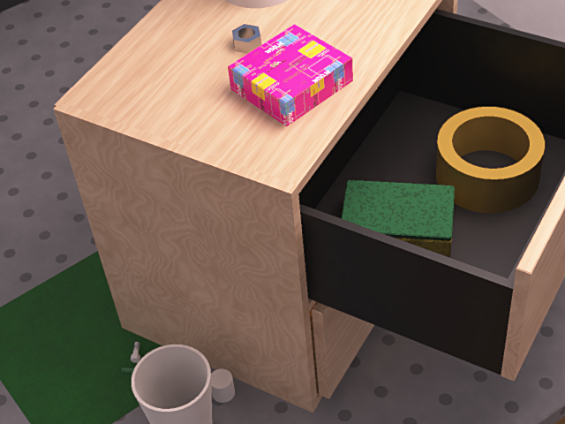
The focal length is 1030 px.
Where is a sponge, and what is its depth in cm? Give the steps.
Position in the image: (403, 211)
Opposite edges: (342, 215), (452, 221)
Apparent span = sqrt((452 - 342)**2 + (221 - 215)**2) = 110 px
True span ~ 10.5 cm
Distance = focal length * true span / apparent span = 1030 * 10.5 / 110 = 98.3 cm
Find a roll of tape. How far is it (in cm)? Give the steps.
Position in the image: (493, 137)
Opposite edges: (437, 155), (541, 164)
Apparent span = sqrt((541 - 437)**2 + (164 - 155)**2) = 104 px
True span ~ 10.0 cm
Distance = focal length * true span / apparent span = 1030 * 10.0 / 104 = 99.0 cm
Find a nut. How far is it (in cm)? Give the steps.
Position in the image: (246, 38)
Opposite edges: (233, 41), (260, 35)
Apparent span = sqrt((260 - 233)**2 + (41 - 35)**2) = 28 px
True span ~ 2.6 cm
Distance = focal length * true span / apparent span = 1030 * 2.6 / 28 = 95.6 cm
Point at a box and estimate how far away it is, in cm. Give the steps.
Position in the image: (290, 74)
Opposite edges: (250, 101), (330, 45)
Apparent span = sqrt((330 - 250)**2 + (101 - 45)**2) = 98 px
True span ~ 8.9 cm
Distance = focal length * true span / apparent span = 1030 * 8.9 / 98 = 93.5 cm
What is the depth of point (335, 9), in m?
1.009
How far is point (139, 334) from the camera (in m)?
1.169
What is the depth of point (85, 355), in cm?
115.7
